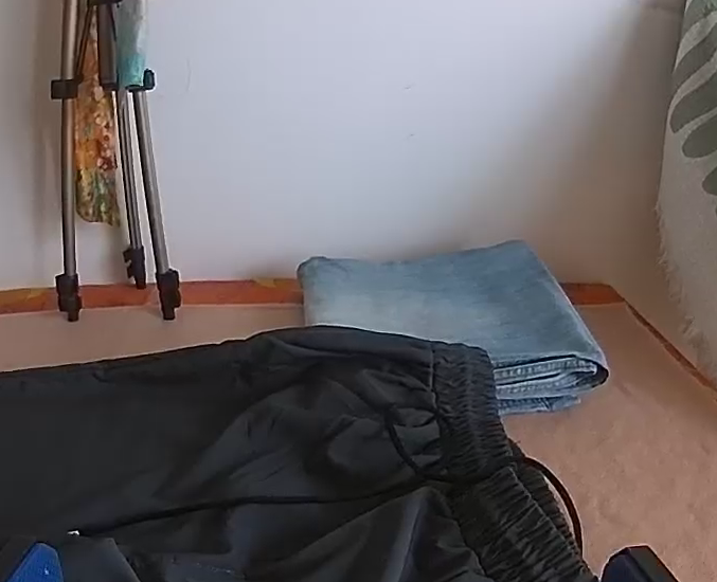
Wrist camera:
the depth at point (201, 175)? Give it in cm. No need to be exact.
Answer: 75
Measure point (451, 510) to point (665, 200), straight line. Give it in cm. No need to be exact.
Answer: 54
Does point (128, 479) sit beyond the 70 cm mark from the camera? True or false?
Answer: false
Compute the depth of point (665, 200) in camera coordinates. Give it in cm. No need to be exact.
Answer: 73
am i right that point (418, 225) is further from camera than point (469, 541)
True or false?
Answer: true
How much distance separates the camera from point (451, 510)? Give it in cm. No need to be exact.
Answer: 38
